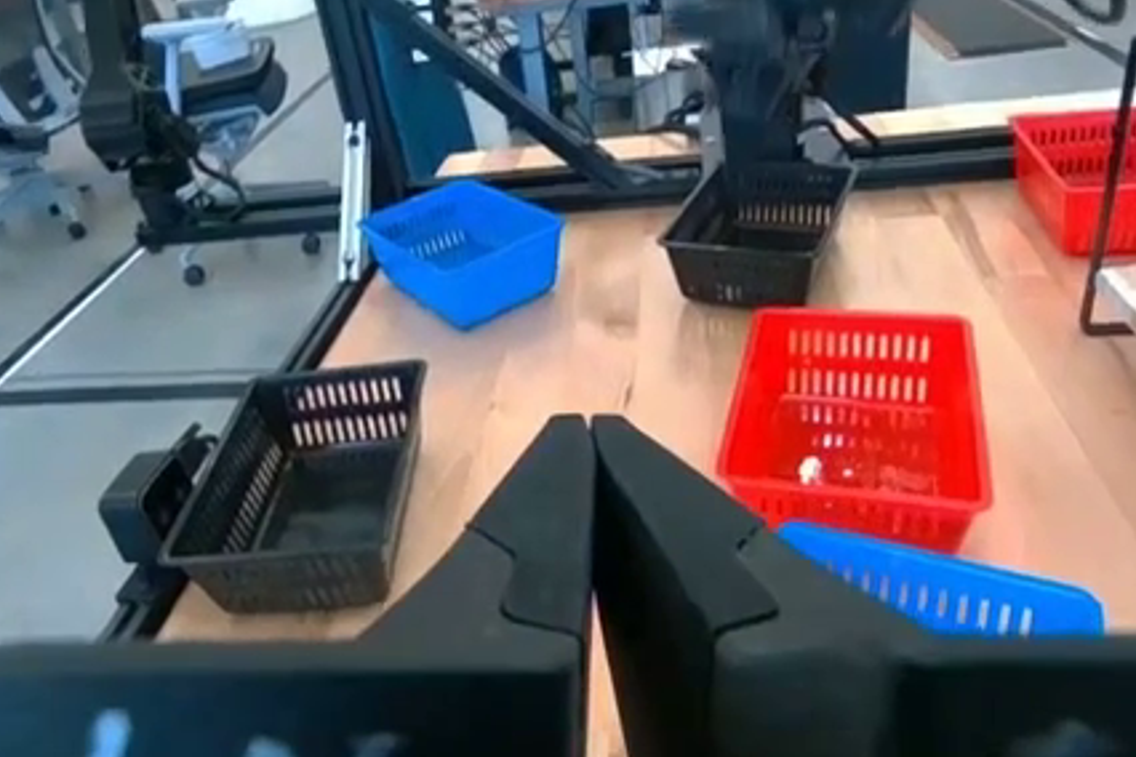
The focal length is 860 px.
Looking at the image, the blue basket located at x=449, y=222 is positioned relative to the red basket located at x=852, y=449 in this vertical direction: up.
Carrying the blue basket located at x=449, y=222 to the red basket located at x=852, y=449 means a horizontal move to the right in the frame.
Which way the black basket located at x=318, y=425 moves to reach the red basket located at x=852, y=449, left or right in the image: right.
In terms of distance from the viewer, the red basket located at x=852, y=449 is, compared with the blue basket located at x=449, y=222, closer.
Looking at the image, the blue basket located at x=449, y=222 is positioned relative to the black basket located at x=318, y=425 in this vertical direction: up.
